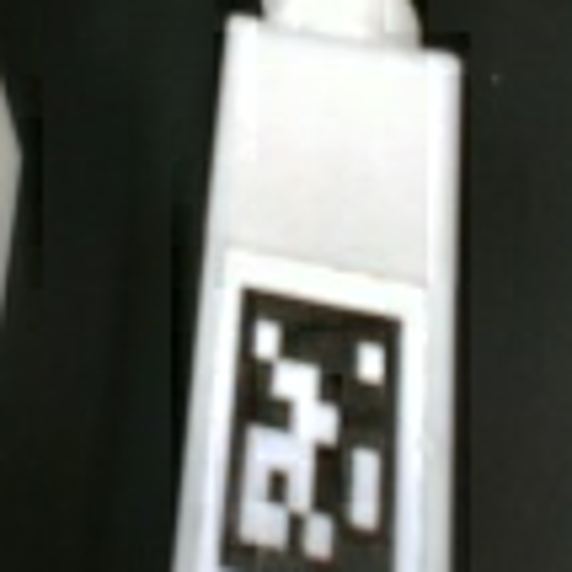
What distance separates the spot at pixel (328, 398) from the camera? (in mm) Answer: It's 98 mm away.
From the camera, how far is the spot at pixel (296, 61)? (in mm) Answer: It's roughly 108 mm from the lens.
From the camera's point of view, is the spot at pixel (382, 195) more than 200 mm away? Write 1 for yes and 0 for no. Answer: 0
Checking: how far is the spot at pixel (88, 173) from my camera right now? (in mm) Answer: The depth is 136 mm.
